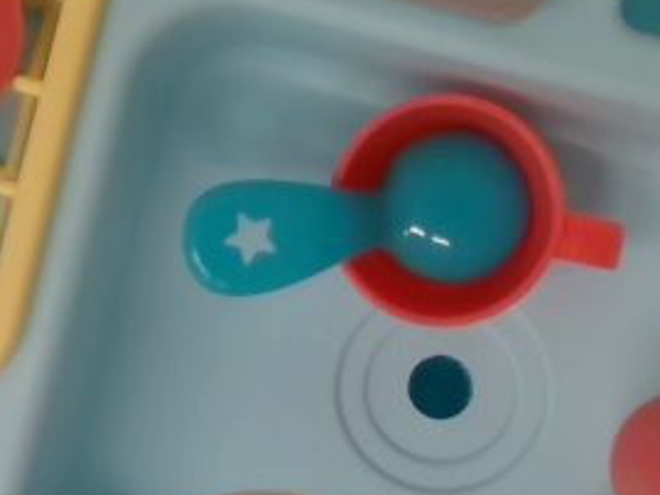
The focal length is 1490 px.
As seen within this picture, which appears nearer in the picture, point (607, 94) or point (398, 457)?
point (607, 94)

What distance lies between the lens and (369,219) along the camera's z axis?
382 millimetres

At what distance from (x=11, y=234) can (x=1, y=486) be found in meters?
0.06

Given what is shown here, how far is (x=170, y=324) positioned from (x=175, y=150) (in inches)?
1.94

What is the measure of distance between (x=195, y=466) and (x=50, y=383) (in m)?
0.07

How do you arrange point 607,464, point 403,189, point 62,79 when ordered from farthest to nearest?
point 607,464
point 403,189
point 62,79

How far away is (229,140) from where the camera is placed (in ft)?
1.37

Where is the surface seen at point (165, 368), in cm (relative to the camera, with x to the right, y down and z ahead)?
(-4.7, 3.4, 42.2)

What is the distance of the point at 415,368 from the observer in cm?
42.3

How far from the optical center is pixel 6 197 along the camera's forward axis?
36.0cm

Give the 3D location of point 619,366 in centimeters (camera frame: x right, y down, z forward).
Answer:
(8.0, 3.3, 41.8)

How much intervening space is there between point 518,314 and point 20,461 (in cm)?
14.3

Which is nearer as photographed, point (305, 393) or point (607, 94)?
point (607, 94)

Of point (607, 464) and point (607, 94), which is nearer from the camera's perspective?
point (607, 94)

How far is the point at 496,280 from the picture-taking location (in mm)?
390

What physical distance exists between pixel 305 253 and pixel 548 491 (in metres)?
0.11

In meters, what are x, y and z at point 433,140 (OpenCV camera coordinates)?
(0.027, -0.028, 0.397)

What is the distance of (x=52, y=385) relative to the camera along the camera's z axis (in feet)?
1.21

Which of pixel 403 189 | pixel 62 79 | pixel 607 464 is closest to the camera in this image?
pixel 62 79

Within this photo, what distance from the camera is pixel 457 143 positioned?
1.297 feet

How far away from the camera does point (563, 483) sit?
1.379 feet

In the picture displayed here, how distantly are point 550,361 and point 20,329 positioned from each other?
0.15 meters

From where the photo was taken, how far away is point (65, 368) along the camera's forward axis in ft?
1.23
